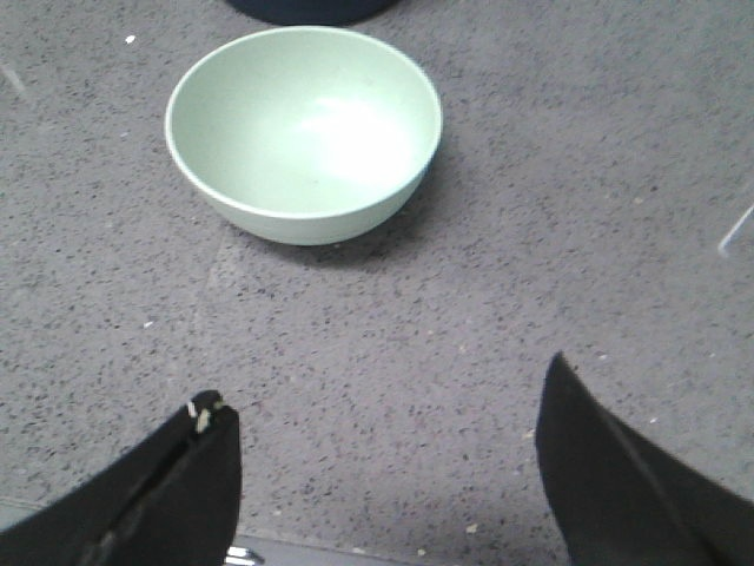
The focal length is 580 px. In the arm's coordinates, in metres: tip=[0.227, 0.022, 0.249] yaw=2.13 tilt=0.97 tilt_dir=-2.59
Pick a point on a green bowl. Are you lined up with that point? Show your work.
Green bowl: at (305, 129)
Going straight down, the gripper lands at: (389, 551)
Gap right in the picture: about -0.044 m
Gap up in the picture: about 0.230 m
Picture right, in the arm's axes = (cos(yaw), sin(yaw)) = (cos(2.13), sin(2.13)) = (-0.531, 0.848)
Picture up, in the arm's axes = (-sin(yaw), cos(yaw)) = (-0.848, -0.531)
Move = gap right * picture right + gap up * picture up = -0.044 * (-0.531, 0.848) + 0.230 * (-0.848, -0.531) = (-0.172, -0.159) m
New position = tip + move = (0.227, 0.022) + (-0.172, -0.159) = (0.055, -0.137) m
Length of the move = sqrt((-0.172)^2 + (-0.159)^2) = 0.234 m
Lined up (within 0.02 m)? 0.234 >= 0.02, so no
